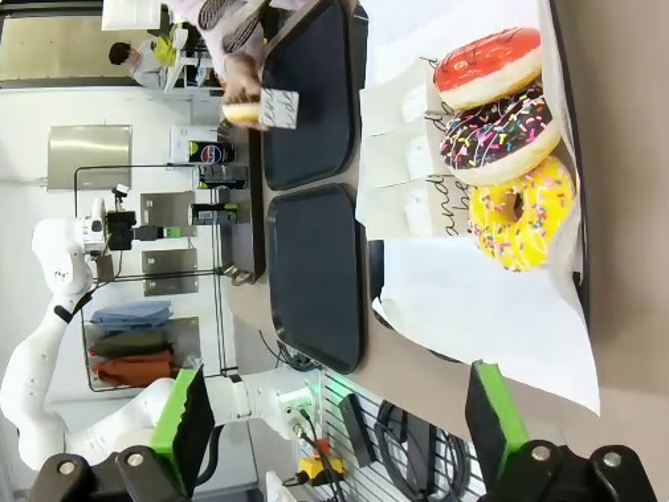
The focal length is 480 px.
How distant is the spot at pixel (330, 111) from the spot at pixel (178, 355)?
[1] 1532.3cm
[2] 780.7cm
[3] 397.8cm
[3]
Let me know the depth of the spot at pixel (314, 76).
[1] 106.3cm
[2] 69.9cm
[2]
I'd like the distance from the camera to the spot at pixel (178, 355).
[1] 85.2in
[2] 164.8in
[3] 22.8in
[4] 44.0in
[2]
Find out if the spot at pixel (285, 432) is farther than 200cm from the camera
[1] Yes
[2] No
[2]
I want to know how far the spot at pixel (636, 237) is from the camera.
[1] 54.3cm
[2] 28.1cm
[2]
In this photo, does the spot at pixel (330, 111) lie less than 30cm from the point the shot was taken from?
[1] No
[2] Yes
[1]
